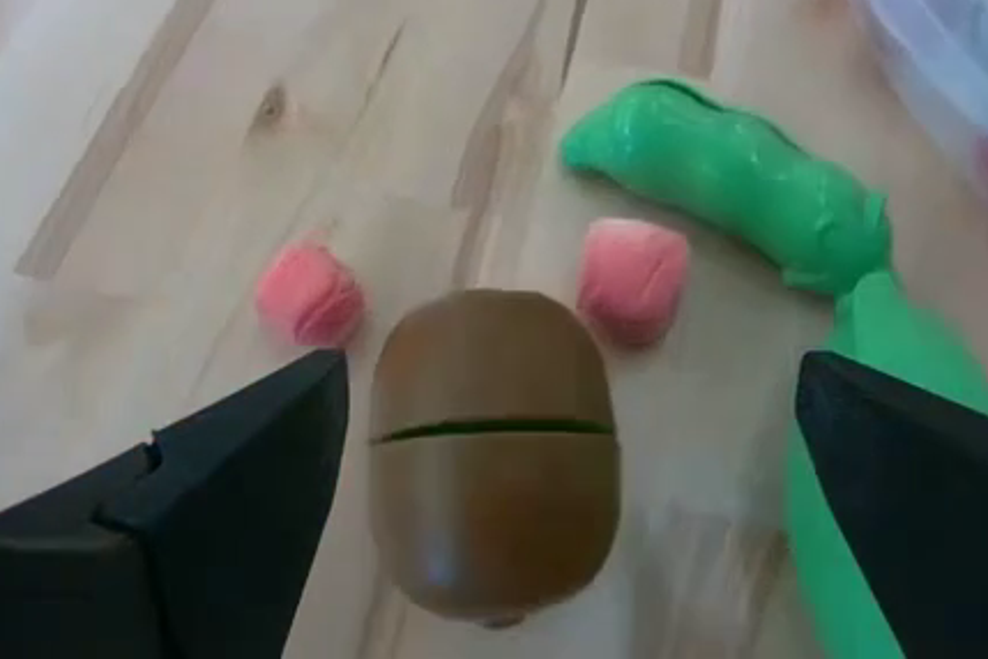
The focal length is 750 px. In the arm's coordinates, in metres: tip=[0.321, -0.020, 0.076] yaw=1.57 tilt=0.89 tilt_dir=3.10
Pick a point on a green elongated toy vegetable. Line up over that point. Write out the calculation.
Green elongated toy vegetable: at (694, 153)
Where the gripper would land: (531, 527)
Error right in the image ≈ 0.045 m
Error up in the image ≈ 0.092 m
Image right, in the arm's axes = (cos(yaw), sin(yaw)) = (cos(1.57), sin(1.57)) = (0.001, 1.000)
Image up, in the arm's axes = (-sin(yaw), cos(yaw)) = (-1.000, 0.001)
Move = error right × image right + error up × image up = 0.045 × (0.001, 1.000) + 0.092 × (-1.000, 0.001) = (-0.092, 0.045) m
Target = tip + move = (0.321, -0.020) + (-0.092, 0.045) = (0.229, 0.025) m
Distance to move = √((-0.092)² + 0.045²) = 0.102 m
Already lined up (within 0.02 m)? 0.102 ≥ 0.02, so no
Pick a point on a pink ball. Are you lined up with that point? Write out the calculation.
Pink ball: at (636, 254)
Where the gripper would land: (531, 527)
Error right in the image ≈ 0.028 m
Error up in the image ≈ 0.064 m
Image right, in the arm's axes = (cos(yaw), sin(yaw)) = (cos(1.57), sin(1.57)) = (0.001, 1.000)
Image up, in the arm's axes = (-sin(yaw), cos(yaw)) = (-1.000, 0.001)
Move = error right × image right + error up × image up = 0.028 × (0.001, 1.000) + 0.064 × (-1.000, 0.001) = (-0.064, 0.028) m
Target = tip + move = (0.321, -0.020) + (-0.064, 0.028) = (0.257, 0.008) m
Distance to move = √((-0.064)² + 0.028²) = 0.070 m
Lined up (within 0.02 m)? 0.070 ≥ 0.02, so no
